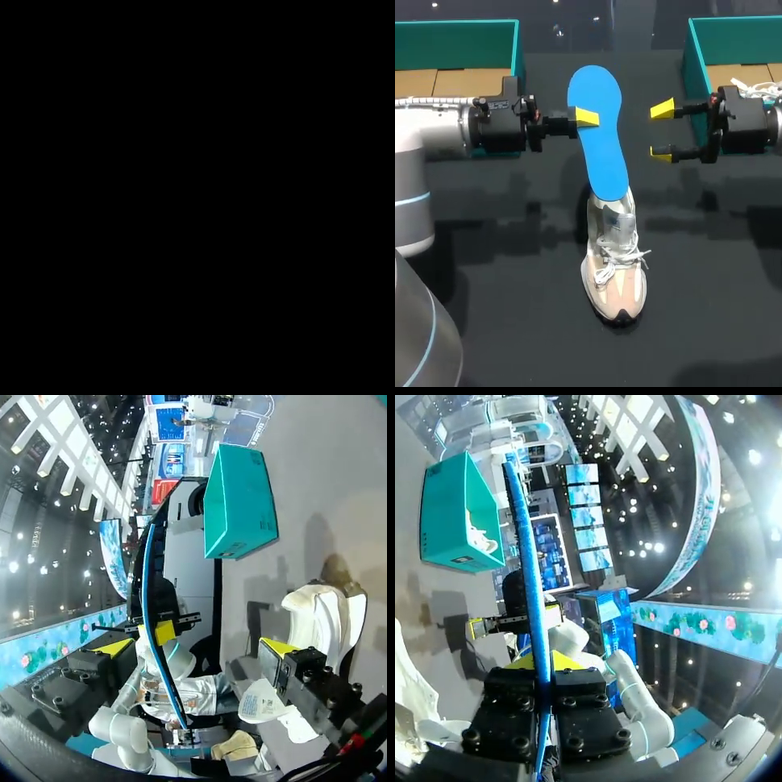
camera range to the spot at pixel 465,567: 0.47 metres
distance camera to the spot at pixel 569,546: 6.24 metres
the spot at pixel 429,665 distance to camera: 0.23 metres
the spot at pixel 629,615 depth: 2.80 metres
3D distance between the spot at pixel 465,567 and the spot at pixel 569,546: 5.95 metres
